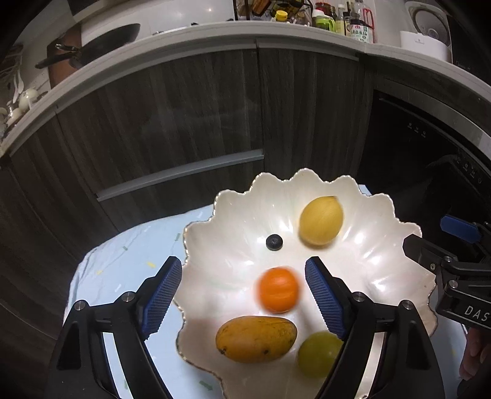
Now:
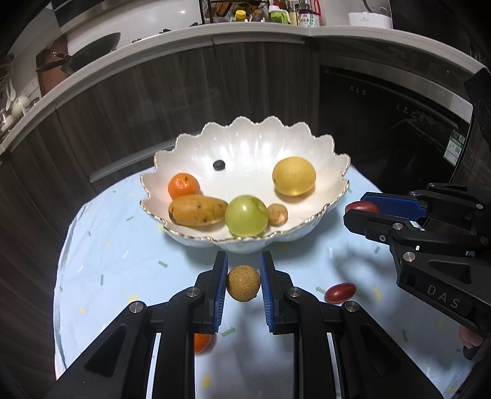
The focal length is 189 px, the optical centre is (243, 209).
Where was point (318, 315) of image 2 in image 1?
on the gripper
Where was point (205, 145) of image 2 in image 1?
[255, 208]
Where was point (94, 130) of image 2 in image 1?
[101, 141]
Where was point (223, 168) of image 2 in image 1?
[280, 246]
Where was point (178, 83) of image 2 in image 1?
[209, 91]
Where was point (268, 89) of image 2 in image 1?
[316, 110]
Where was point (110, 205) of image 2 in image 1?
[119, 270]
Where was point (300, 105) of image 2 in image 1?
[345, 131]
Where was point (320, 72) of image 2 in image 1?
[372, 96]
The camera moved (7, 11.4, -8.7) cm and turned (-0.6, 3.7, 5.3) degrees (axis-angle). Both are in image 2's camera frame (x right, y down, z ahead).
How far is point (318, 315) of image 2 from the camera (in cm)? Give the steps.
Same point in image 1: it moves with the camera, so can't triangulate
Depth ≈ 5.9 cm
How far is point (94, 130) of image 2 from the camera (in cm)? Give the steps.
Same point in image 1: (101, 141)
Lens distortion: too large to triangulate
Depth ≈ 45.1 cm
